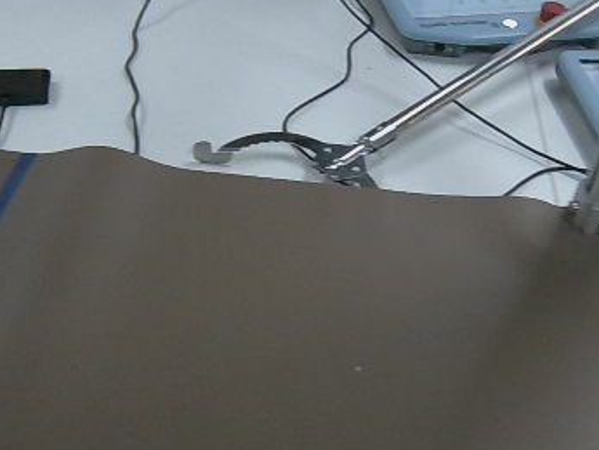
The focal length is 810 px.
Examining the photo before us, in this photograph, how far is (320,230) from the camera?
0.512 metres

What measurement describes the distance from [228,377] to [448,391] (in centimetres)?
11.6

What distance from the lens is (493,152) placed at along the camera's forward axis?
30.45 inches

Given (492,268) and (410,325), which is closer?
(410,325)

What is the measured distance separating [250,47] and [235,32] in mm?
37

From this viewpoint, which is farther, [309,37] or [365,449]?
[309,37]

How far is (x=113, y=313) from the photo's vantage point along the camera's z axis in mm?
453

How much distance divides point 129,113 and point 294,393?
44.3 centimetres

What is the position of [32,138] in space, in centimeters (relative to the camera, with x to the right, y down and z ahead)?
(-24.0, -7.8, 74.7)

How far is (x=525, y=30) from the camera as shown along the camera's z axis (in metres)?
0.889

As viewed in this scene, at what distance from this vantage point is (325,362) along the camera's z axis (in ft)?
1.423

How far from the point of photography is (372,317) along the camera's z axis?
0.459 metres

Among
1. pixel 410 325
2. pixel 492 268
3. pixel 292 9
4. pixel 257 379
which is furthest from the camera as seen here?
pixel 292 9

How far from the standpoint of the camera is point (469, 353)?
1.453 feet

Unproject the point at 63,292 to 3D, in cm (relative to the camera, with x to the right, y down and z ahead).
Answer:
(-13.2, 3.8, 46.2)

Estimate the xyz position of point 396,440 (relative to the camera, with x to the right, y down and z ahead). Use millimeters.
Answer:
(49, 108, 399)

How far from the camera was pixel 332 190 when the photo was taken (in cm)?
54.2

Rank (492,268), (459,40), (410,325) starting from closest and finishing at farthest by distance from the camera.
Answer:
(410,325) < (492,268) < (459,40)

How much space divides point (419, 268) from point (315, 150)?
10.70 inches

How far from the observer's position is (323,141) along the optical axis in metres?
0.770

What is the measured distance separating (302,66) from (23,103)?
11.06 inches

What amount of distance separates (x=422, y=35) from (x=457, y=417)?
0.556 m

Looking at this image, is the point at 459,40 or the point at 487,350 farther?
the point at 459,40
